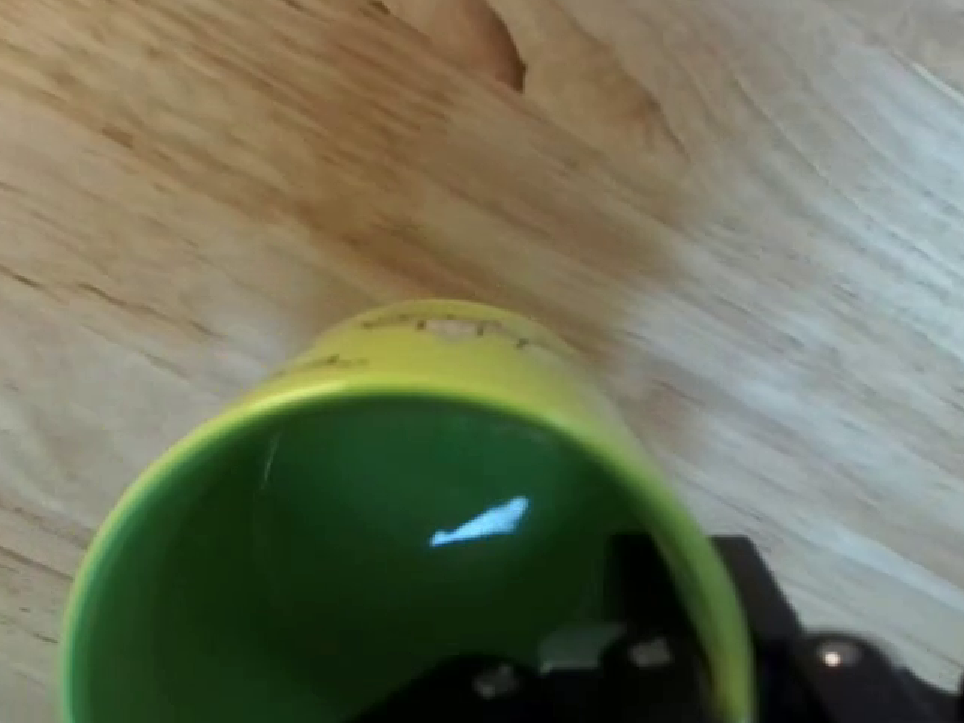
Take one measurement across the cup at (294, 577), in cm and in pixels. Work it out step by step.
Actual size ≈ 7.4 cm
Endpoints: (63, 619), (684, 507)
Apparent size = √((684 − 63)² + (619 − 507)²) = 631 px
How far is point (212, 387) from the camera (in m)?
0.282
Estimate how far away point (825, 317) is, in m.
0.274
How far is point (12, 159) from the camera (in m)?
0.264
